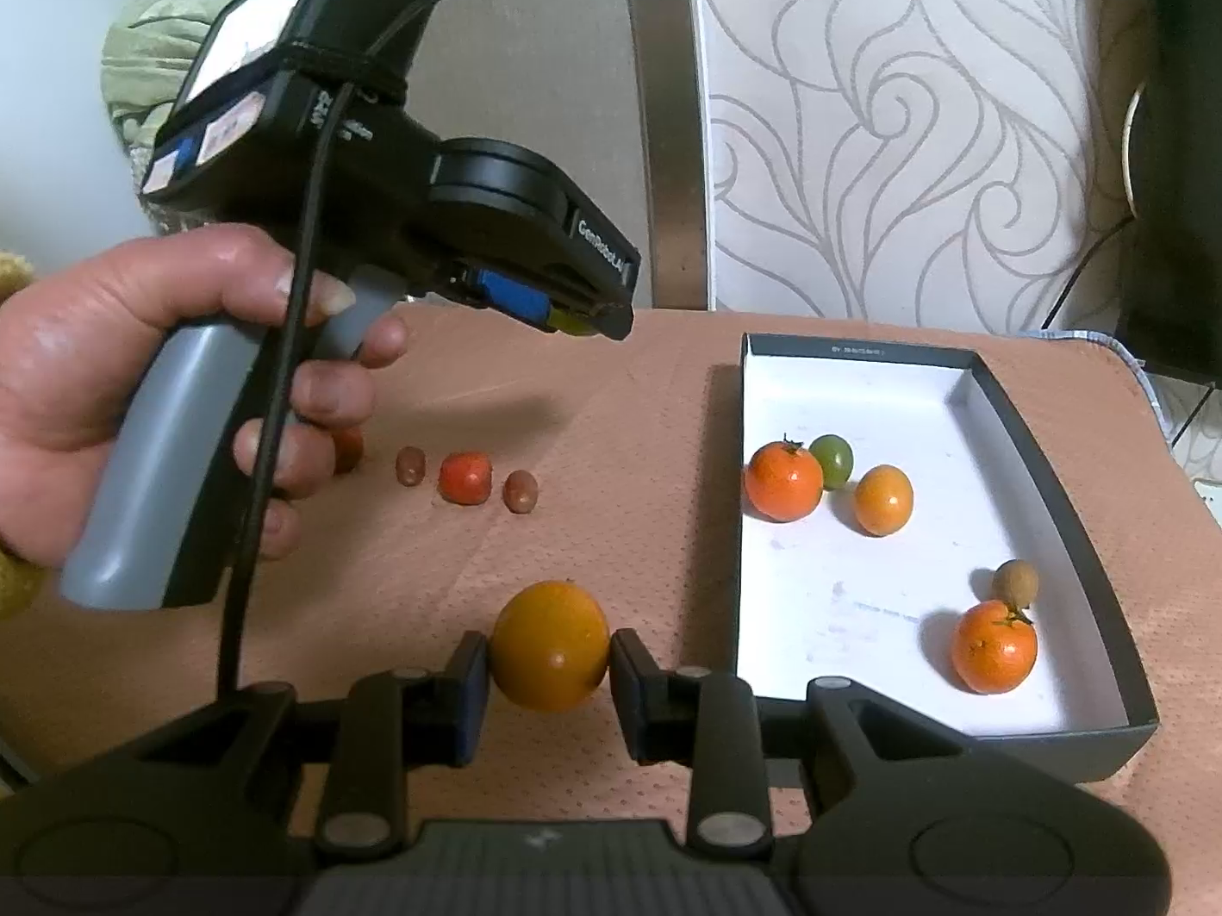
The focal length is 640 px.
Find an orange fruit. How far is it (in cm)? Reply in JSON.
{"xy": [550, 646], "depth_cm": 13.2}
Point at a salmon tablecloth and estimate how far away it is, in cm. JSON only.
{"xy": [621, 442], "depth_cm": 39.0}
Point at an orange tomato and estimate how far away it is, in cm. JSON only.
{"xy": [784, 481], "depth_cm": 29.4}
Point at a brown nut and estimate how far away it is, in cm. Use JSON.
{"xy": [1013, 582], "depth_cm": 23.1}
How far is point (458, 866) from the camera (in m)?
0.052
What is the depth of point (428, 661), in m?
0.268
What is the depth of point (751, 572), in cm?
28.7
